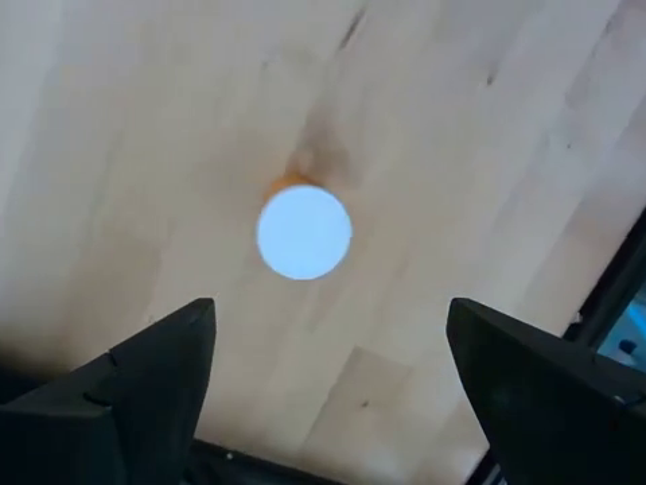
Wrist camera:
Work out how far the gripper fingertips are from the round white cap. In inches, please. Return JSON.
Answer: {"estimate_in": 4.0}
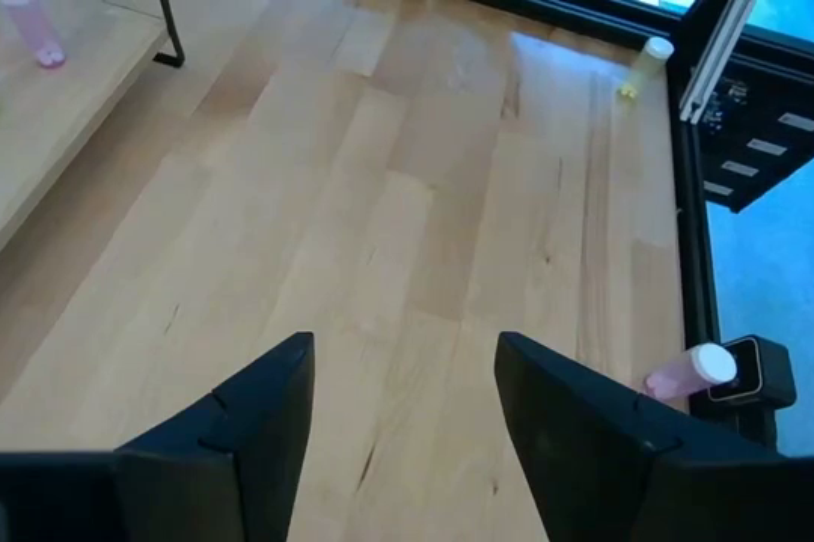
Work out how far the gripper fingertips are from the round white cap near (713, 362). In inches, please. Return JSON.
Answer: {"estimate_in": 12.6}
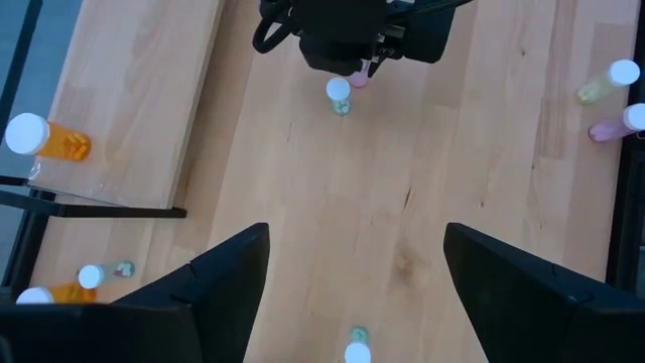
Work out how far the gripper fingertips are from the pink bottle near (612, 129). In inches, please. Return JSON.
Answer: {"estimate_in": 15.8}
